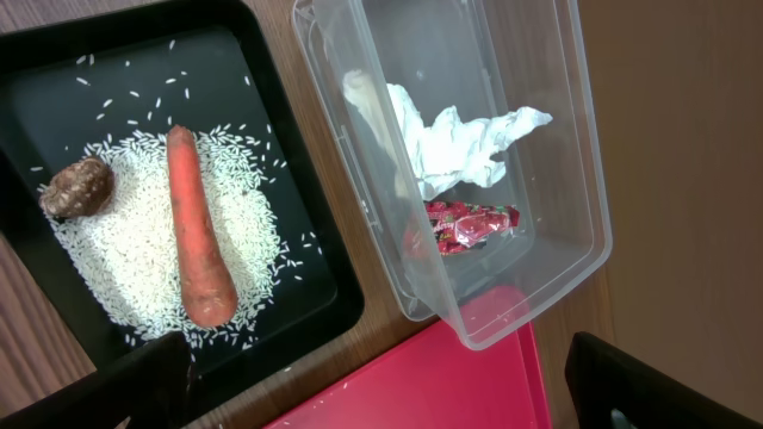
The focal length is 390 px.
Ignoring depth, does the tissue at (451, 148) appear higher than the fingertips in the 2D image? Yes.
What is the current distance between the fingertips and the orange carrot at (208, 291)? Something like 21.6 centimetres.
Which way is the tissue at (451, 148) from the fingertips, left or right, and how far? Just about 5.9 centimetres to the right.
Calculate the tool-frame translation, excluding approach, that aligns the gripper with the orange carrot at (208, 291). Go 12.3 centimetres to the left and 9.6 centimetres down.
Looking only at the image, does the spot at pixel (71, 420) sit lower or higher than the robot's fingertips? In the image, the spot at pixel (71, 420) appears lower than the robot's fingertips.
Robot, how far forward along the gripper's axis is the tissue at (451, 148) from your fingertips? Estimated 25.4 centimetres.
